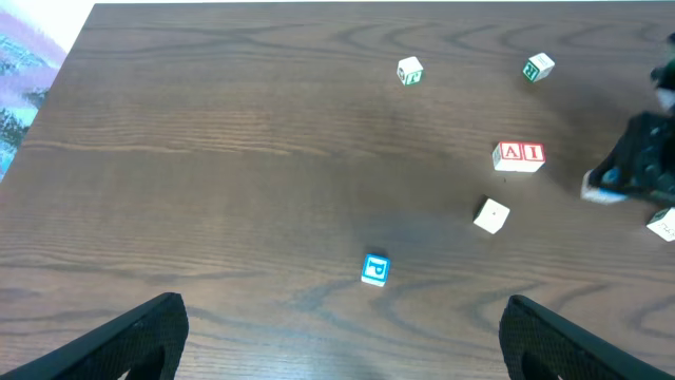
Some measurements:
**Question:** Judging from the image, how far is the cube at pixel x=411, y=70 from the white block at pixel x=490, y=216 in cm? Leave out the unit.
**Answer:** 26.4

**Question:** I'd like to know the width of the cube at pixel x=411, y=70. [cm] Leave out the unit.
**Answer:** 4.0

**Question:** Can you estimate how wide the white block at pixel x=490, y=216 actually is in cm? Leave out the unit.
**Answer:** 3.2

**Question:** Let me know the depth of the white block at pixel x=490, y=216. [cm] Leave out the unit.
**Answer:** 44.2

